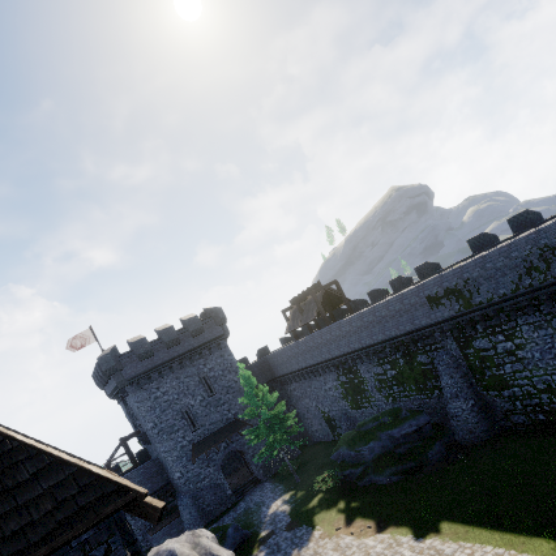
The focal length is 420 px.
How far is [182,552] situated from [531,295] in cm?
1865

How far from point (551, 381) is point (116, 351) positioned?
3322 centimetres

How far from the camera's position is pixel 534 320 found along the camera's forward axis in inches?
776

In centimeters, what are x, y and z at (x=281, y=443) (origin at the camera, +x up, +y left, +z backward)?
(-1306, -31, -3163)

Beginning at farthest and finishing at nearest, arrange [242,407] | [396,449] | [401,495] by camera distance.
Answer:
[242,407]
[396,449]
[401,495]

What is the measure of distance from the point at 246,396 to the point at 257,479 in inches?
469

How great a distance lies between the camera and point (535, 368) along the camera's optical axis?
20.4 meters

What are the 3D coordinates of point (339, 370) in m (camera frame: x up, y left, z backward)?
(-8.22, -5.49, -35.42)

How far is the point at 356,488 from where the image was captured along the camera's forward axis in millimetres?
25686

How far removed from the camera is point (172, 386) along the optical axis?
1525 inches

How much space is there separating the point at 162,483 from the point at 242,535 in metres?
14.6

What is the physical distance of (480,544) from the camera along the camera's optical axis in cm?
1488

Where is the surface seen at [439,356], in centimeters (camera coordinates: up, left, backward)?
(-513, -1030, -2514)

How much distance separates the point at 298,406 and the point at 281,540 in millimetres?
20233

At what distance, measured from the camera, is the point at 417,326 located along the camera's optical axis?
25.8m

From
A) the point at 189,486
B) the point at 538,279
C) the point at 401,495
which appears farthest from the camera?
the point at 189,486

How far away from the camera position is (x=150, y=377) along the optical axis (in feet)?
125

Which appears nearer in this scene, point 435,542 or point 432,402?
point 435,542

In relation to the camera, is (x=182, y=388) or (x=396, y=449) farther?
(x=182, y=388)

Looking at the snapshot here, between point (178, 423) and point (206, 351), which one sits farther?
point (206, 351)

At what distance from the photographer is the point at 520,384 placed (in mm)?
21410

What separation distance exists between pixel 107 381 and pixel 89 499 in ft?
124

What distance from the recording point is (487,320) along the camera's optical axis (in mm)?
21967
